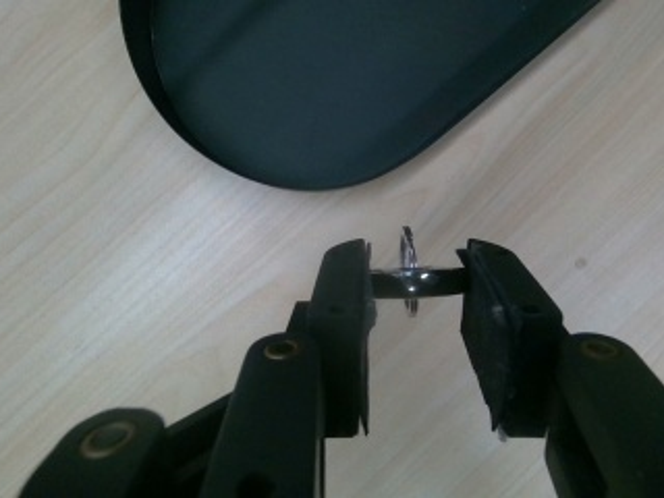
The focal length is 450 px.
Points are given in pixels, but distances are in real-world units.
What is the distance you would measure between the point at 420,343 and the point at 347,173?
96mm

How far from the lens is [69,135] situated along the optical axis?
0.735 ft

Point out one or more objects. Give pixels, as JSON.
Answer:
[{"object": "ring", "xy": [409, 272]}]

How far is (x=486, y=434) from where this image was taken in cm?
23.9

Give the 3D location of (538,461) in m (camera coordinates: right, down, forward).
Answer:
(0.115, 0.119, 0.240)

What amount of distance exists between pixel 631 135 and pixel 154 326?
0.267 meters

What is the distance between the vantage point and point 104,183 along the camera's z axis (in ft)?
0.743

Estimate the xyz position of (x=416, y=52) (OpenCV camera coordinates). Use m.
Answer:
(0.042, -0.097, 0.220)

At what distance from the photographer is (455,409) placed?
0.238 metres

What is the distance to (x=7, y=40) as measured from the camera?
219 millimetres

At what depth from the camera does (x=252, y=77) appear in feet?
0.727

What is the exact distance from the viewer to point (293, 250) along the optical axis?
0.231m

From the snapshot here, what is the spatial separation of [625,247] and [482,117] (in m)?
0.107

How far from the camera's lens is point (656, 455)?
1.91 inches

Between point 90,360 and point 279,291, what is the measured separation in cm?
9.9
